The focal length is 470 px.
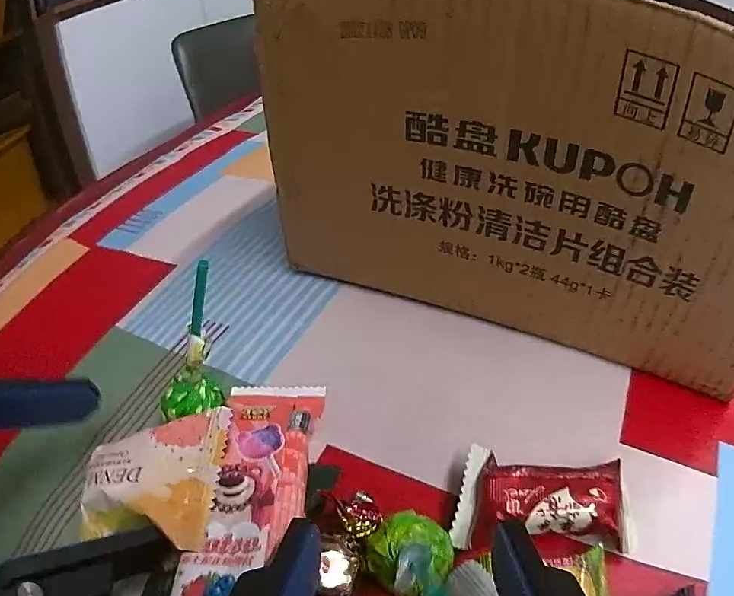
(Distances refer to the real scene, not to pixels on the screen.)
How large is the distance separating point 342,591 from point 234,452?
0.057m

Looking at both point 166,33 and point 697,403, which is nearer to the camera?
point 697,403

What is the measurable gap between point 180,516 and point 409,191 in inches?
5.63

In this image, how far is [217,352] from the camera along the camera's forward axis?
21.1cm

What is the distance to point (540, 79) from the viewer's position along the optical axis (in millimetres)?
133

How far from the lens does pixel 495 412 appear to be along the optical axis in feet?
0.572

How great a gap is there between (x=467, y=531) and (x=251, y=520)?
0.066m

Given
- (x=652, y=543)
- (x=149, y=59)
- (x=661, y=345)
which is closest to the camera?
(x=652, y=543)

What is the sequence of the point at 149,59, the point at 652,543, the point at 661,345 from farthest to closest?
the point at 149,59
the point at 661,345
the point at 652,543

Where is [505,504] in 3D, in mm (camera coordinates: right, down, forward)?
(42, 62, 128)

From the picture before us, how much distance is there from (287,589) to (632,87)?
0.164 m

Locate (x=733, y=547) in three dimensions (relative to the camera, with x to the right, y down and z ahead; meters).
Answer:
(0.137, 0.085, 0.116)

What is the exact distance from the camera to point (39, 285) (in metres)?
0.279

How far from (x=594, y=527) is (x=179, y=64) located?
0.900 m

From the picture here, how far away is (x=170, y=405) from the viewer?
0.164 meters

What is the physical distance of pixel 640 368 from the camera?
0.181m

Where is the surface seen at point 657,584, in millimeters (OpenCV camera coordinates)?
(97, 91, 112)

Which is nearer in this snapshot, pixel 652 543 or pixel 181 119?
pixel 652 543

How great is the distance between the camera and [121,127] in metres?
0.905

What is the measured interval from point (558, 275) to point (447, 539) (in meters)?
0.110

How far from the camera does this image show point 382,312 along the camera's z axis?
0.732ft

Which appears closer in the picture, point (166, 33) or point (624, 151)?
point (624, 151)

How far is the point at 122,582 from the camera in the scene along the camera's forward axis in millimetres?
127
